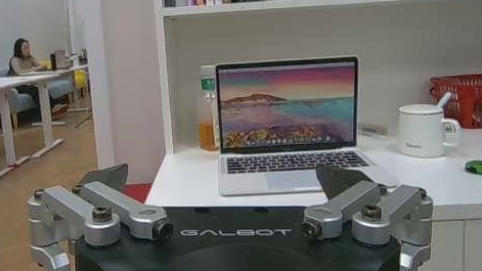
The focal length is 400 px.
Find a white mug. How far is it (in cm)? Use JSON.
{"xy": [427, 132], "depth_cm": 80.0}
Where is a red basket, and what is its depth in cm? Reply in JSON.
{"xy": [479, 104], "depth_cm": 97.5}
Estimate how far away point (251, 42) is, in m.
1.15
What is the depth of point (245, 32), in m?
1.15
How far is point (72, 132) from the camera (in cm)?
467.1
